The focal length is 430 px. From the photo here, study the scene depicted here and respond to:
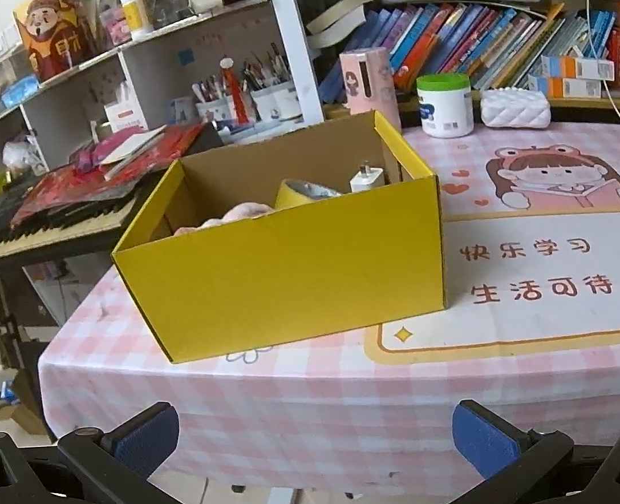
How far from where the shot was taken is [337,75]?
829 mm

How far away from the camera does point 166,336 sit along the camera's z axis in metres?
0.333

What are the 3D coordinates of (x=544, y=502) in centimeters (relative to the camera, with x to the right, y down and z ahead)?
(4.1, 4.2, 5.6)

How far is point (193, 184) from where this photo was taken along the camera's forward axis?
0.485 meters

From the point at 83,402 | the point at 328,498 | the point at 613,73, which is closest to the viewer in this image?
the point at 83,402

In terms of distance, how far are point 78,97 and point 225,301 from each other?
3.954ft

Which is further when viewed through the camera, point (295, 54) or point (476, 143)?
point (295, 54)

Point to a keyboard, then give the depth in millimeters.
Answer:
(31, 234), 775 millimeters

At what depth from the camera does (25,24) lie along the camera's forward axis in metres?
0.762

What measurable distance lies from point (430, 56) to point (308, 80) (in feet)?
0.820

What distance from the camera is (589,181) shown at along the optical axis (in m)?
0.469

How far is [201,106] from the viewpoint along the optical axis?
1020 mm

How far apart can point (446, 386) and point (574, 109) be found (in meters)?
0.701

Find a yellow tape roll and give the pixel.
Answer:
(305, 192)

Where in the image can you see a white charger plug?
[366,178]

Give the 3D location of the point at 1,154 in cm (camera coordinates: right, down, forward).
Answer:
(-107.7, -37.6, 118.9)

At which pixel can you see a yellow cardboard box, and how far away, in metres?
[294, 262], 0.301 metres

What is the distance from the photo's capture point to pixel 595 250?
35.1cm

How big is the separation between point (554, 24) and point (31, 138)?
1.407m

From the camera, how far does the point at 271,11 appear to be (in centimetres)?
95.8

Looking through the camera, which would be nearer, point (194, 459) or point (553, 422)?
point (553, 422)
